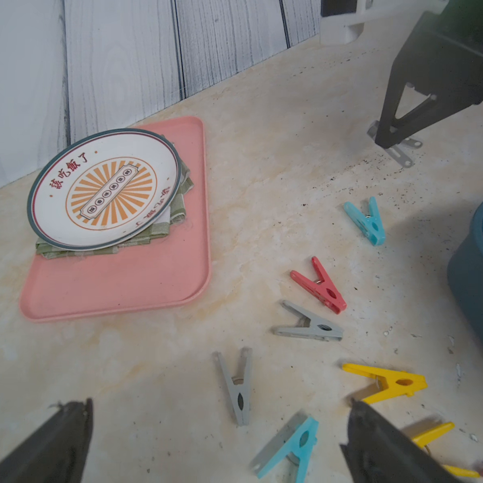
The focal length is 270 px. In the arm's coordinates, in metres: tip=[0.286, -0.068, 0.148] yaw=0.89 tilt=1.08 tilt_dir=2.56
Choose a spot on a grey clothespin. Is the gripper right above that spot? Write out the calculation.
Grey clothespin: pixel (239, 384)
Going straight down, the gripper lands at: (238, 433)
Error right in the picture: about 0.005 m
Error up in the picture: about 0.031 m
Picture right, in the arm's axes = (cos(yaw), sin(yaw)) = (cos(0.89), sin(0.89)) = (0.629, 0.777)
Picture up, in the arm's axes = (-sin(yaw), cos(yaw)) = (-0.777, 0.629)
Move = error right * picture right + error up * picture up = 0.005 * (0.629, 0.777) + 0.031 * (-0.777, 0.629) = (-0.021, 0.023) m
Goal = tip + move = (0.286, -0.068) + (-0.021, 0.023) = (0.265, -0.045) m
Distance to move = sqrt((-0.021)^2 + 0.023^2) = 0.031 m
Lined up (within 0.02 m)? 0.031 >= 0.02, so no
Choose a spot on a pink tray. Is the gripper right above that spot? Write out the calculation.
Pink tray: pixel (155, 275)
Going straight down, the gripper lands at: (238, 433)
Error right in the picture: about -0.079 m
Error up in the picture: about 0.137 m
Picture right, in the arm's axes = (cos(yaw), sin(yaw)) = (cos(0.89), sin(0.89)) = (0.629, 0.777)
Picture up, in the arm's axes = (-sin(yaw), cos(yaw)) = (-0.777, 0.629)
Move = error right * picture right + error up * picture up = -0.079 * (0.629, 0.777) + 0.137 * (-0.777, 0.629) = (-0.156, 0.025) m
Goal = tip + move = (0.286, -0.068) + (-0.156, 0.025) = (0.130, -0.043) m
Distance to move = sqrt((-0.156)^2 + 0.025^2) = 0.158 m
Lined up (within 0.02 m)? 0.158 >= 0.02, so no
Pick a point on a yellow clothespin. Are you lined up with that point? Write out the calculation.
Yellow clothespin: pixel (400, 383)
Going straight down, the gripper lands at: (238, 433)
Error right in the picture: about 0.127 m
Error up in the picture: about 0.029 m
Picture right, in the arm's axes = (cos(yaw), sin(yaw)) = (cos(0.89), sin(0.89)) = (0.629, 0.777)
Picture up, in the arm's axes = (-sin(yaw), cos(yaw)) = (-0.777, 0.629)
Move = error right * picture right + error up * picture up = 0.127 * (0.629, 0.777) + 0.029 * (-0.777, 0.629) = (0.057, 0.117) m
Goal = tip + move = (0.286, -0.068) + (0.057, 0.117) = (0.343, 0.049) m
Distance to move = sqrt(0.057^2 + 0.117^2) = 0.130 m
Lined up (within 0.02 m)? 0.130 >= 0.02, so no
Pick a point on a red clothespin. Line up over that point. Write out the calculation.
Red clothespin: pixel (322, 289)
Going straight down, the gripper lands at: (238, 433)
Error right in the picture: about 0.085 m
Error up in the picture: about 0.103 m
Picture right, in the arm's axes = (cos(yaw), sin(yaw)) = (cos(0.89), sin(0.89)) = (0.629, 0.777)
Picture up, in the arm's axes = (-sin(yaw), cos(yaw)) = (-0.777, 0.629)
Move = error right * picture right + error up * picture up = 0.085 * (0.629, 0.777) + 0.103 * (-0.777, 0.629) = (-0.027, 0.131) m
Goal = tip + move = (0.286, -0.068) + (-0.027, 0.131) = (0.259, 0.063) m
Distance to move = sqrt((-0.027)^2 + 0.131^2) = 0.134 m
Lined up already (within 0.02 m)? 0.134 >= 0.02, so no
